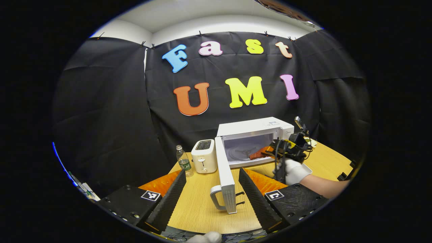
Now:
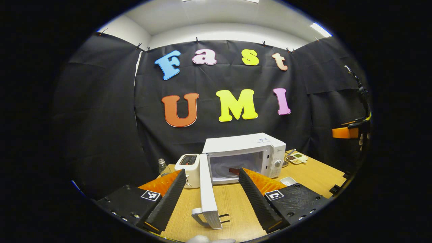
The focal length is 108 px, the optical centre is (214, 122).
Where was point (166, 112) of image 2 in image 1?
[178, 102]
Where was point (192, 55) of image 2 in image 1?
[198, 47]
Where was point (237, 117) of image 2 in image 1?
[247, 103]
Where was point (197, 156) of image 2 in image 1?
[212, 141]
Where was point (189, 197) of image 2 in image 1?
[206, 183]
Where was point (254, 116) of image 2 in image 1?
[264, 101]
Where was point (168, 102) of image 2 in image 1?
[180, 93]
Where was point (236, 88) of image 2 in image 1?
[244, 76]
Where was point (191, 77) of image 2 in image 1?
[199, 68]
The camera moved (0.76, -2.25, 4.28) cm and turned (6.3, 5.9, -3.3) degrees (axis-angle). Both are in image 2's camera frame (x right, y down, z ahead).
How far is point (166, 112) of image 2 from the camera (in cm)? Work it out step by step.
Match in image 1: (178, 102)
Lens distortion: small
With the camera's turn undone = (178, 102) rotated by (-6.3, -5.9, 3.3) degrees = (167, 111)
Shift in x = 167 - 166 = 1 px, too small to triangulate
Estimated depth ≈ 77.8 cm
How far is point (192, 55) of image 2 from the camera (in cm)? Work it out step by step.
Match in image 1: (198, 47)
Lens distortion: too large to triangulate
Estimated depth ≈ 80.7 cm
